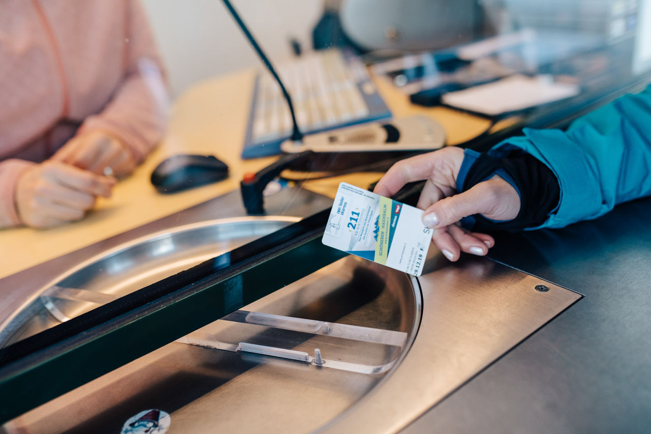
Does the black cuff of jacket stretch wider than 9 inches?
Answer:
no
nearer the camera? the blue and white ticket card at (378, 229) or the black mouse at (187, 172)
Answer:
the blue and white ticket card
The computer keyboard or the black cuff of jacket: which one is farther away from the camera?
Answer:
the computer keyboard
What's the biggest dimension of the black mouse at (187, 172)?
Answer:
3.6 inches
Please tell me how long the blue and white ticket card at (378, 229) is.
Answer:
3.6 inches
